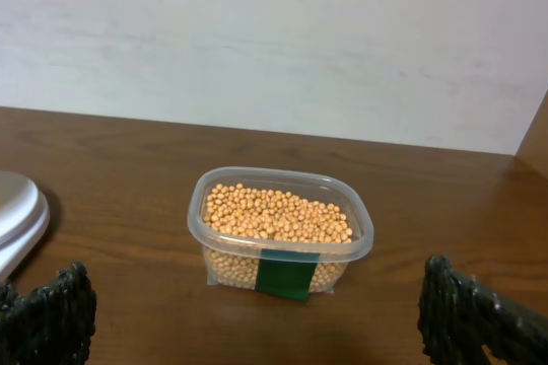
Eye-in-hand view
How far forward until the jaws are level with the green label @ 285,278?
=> Approx. 5.8 in.
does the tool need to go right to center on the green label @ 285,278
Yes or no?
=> Yes.
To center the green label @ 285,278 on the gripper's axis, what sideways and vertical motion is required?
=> 1.1 in right, 4.7 in down.
